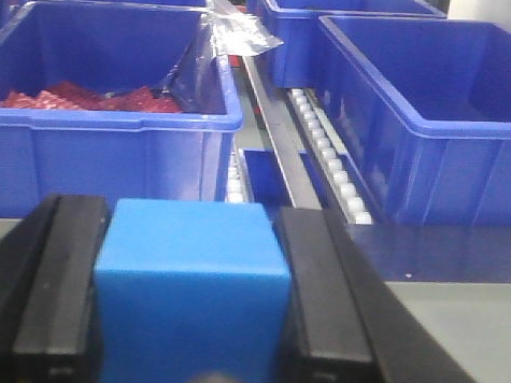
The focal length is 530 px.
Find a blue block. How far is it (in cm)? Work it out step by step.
Pixel: (194, 279)
Endpoints: (98, 303), (286, 303)
Span in pixels = 286 - 98 = 188 px
Actual span ≈ 3.3 cm
Distance from the camera = focal length · actual span / span in pixels = 530 · 3.3 / 188 = 9.3 cm
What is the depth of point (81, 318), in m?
0.082
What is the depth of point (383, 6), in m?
1.312
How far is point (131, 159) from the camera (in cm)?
62.6
